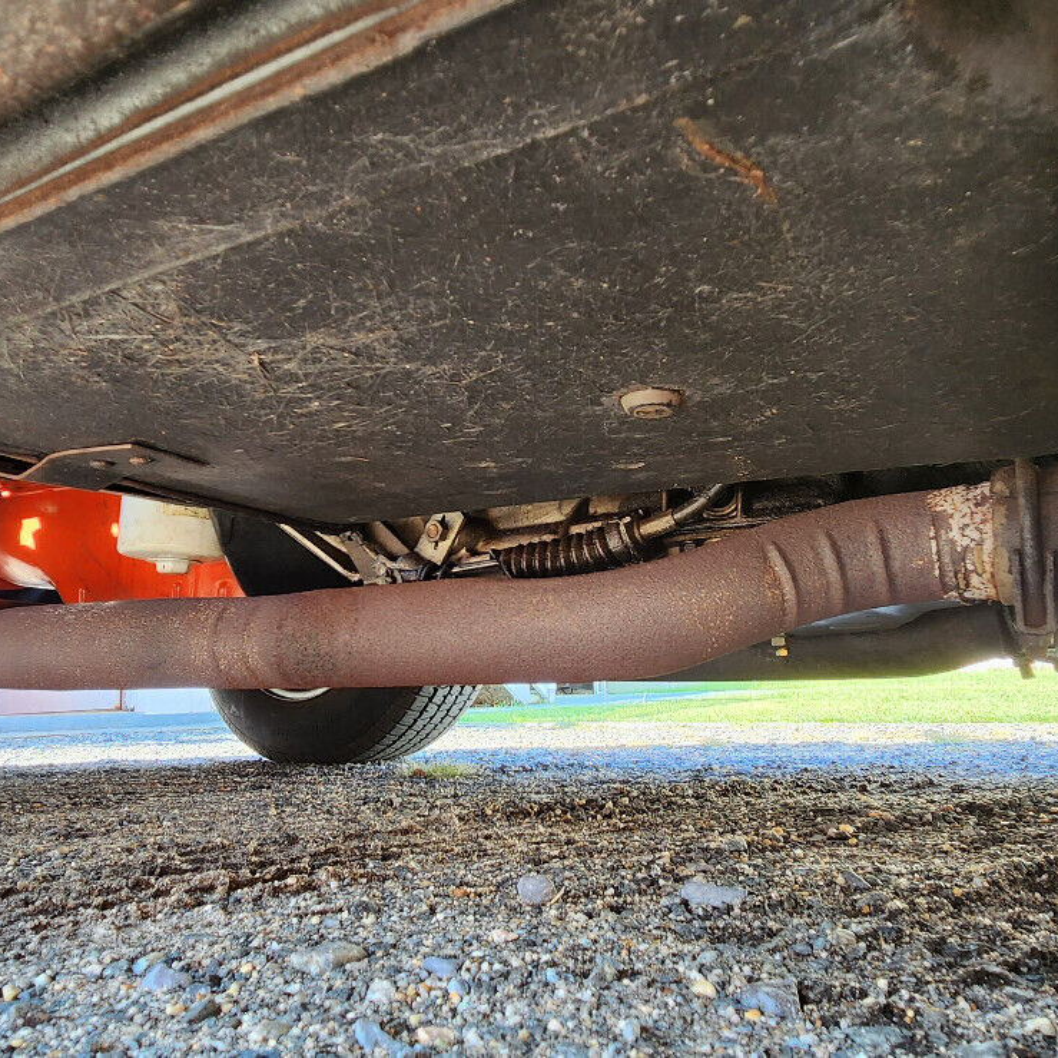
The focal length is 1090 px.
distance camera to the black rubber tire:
1.102 m
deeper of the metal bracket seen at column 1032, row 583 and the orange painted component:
the orange painted component
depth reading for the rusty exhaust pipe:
0.639 m
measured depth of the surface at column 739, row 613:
0.580 m
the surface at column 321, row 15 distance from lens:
0.305 m
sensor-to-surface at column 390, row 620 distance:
0.661 m
